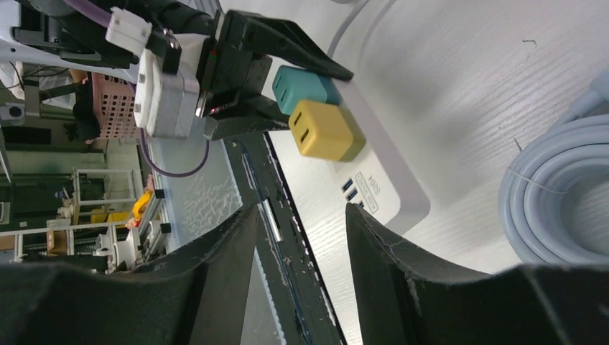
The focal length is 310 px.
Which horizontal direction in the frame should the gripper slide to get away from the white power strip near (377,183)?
left
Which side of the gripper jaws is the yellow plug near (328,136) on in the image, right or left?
right
